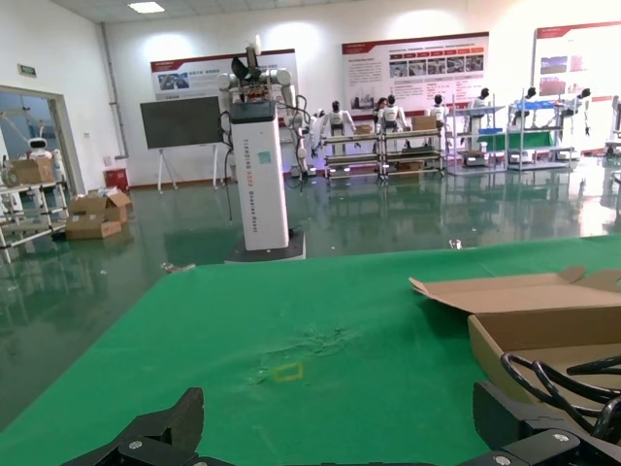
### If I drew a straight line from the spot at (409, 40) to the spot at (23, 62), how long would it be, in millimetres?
~5859 millimetres

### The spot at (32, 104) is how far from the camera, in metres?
5.606 metres, roughly.

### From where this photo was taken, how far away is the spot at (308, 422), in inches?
Depth: 16.4 inches.

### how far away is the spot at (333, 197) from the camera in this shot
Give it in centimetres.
498.2 centimetres from the camera.

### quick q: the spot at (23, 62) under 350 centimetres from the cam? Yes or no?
no

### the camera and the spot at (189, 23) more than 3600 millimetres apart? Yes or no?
yes

